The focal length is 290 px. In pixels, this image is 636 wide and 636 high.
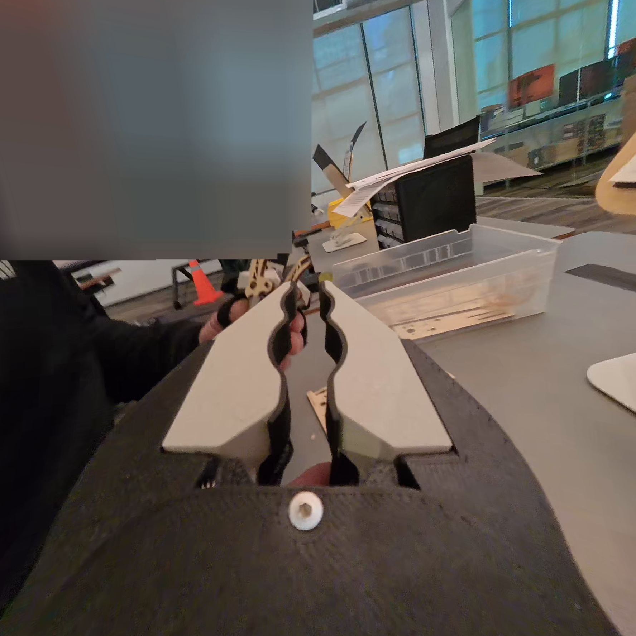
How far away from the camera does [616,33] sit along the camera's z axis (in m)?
3.788

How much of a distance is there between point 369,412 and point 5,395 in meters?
0.269

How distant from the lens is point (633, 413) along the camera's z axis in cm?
26.0

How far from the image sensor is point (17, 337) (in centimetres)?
22.4

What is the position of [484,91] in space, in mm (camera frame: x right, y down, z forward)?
(2398, -3286, 4177)

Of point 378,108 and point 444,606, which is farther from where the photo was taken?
point 378,108

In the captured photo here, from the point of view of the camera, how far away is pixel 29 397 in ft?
0.718

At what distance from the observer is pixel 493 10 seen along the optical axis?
3.807 meters

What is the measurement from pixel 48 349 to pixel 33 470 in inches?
4.04

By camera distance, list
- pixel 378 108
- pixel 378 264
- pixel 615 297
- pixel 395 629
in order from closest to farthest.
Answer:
pixel 395 629
pixel 615 297
pixel 378 264
pixel 378 108

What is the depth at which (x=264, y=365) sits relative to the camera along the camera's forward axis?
8.4 cm

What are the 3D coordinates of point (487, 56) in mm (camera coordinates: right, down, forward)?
(2349, -3656, 4020)

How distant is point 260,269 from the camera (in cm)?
16.9

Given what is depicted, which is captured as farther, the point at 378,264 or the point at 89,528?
the point at 378,264

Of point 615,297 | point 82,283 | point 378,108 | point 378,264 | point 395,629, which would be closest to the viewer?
point 395,629

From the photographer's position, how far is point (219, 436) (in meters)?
0.065

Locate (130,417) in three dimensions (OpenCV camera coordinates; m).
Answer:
(-0.045, 0.024, 0.068)

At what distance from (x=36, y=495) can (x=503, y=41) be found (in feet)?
19.977

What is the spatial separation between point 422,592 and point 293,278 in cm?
16.0

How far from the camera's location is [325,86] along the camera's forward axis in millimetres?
4265

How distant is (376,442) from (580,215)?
3.573 meters

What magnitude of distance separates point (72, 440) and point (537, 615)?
32.4 centimetres

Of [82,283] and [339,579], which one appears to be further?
[82,283]
